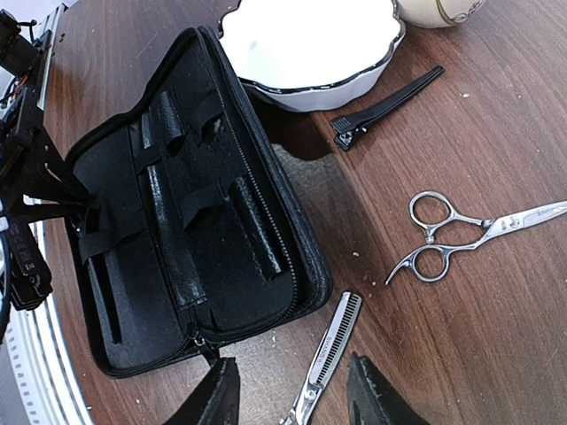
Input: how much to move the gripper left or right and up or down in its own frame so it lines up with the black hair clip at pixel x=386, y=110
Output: Right by 6.8 cm; up by 7.3 cm
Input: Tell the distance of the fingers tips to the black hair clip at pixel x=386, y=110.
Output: 17.7 cm
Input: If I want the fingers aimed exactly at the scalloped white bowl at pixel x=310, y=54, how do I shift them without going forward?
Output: Right by 1.6 cm; up by 11.4 cm
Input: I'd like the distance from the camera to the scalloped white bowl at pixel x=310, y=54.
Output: 21.6 cm
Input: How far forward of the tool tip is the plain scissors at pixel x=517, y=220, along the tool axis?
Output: 8.4 cm
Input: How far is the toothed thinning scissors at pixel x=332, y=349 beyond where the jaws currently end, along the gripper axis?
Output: 5.9 cm
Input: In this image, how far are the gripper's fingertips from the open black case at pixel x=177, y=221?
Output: 14.3 cm
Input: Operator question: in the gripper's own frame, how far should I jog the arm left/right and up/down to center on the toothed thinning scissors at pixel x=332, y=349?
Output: Right by 2.6 cm; down by 5.9 cm
